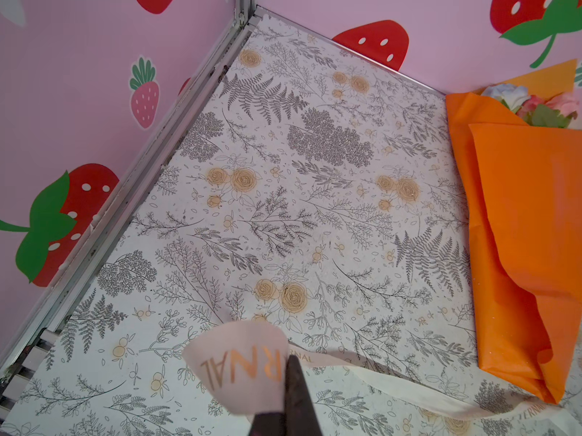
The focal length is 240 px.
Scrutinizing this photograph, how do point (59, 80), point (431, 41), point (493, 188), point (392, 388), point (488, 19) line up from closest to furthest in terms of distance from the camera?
point (59, 80) → point (392, 388) → point (493, 188) → point (488, 19) → point (431, 41)

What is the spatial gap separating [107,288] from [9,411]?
142 millimetres

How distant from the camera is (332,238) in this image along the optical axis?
1.229ft

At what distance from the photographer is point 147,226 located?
33.0cm

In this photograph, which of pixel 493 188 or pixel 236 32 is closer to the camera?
pixel 493 188

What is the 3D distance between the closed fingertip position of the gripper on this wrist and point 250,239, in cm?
26.6

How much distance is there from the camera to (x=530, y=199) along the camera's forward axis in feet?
1.316

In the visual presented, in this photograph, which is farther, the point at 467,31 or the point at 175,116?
the point at 467,31

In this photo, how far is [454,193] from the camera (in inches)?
17.56

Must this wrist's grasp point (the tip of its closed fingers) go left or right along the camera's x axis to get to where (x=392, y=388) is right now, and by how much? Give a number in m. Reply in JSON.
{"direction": "right", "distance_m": 0.137}

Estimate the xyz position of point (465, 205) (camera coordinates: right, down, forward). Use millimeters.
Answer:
(310, -19, 440)

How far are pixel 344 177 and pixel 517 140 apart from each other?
301 mm

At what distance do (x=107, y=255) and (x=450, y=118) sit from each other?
2.062 feet

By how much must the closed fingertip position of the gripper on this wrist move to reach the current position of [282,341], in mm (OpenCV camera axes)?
(0, -10, 0)

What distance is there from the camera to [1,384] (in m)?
0.261

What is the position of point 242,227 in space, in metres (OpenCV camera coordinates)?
(-0.071, 0.015, 0.354)

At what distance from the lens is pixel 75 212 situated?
319 millimetres

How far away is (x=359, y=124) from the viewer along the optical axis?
461mm

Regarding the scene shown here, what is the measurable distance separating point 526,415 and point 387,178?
1.218 ft

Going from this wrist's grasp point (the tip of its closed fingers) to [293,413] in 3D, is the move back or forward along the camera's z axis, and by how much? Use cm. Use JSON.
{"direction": "back", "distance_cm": 2.8}

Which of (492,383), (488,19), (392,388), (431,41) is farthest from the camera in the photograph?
(431,41)

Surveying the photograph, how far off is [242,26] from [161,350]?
1.904 ft

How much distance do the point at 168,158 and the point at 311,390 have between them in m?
0.377

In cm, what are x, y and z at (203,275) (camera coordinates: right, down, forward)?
(-11.8, 7.3, 32.3)

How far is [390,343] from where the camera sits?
0.336 meters

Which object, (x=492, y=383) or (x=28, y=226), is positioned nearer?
(x=28, y=226)

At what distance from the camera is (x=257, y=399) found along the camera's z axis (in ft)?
0.232
